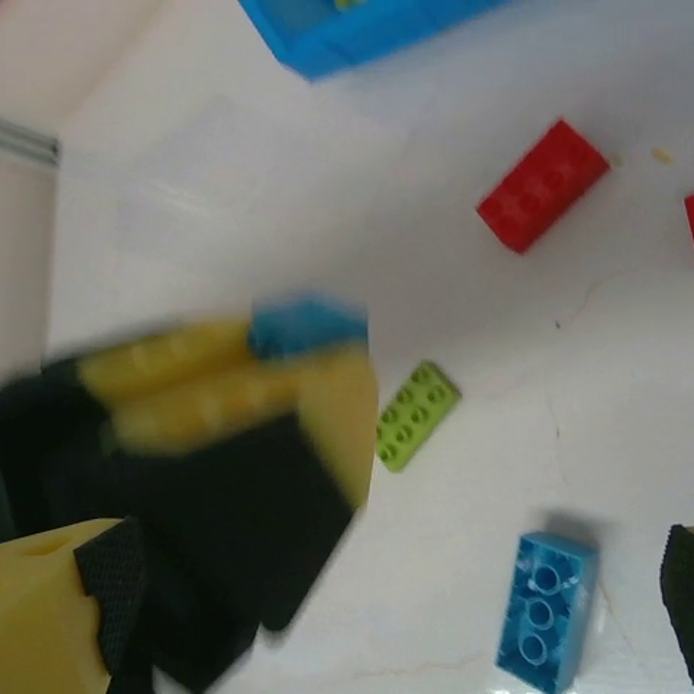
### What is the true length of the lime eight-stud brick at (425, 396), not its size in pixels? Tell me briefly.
65mm end to end.

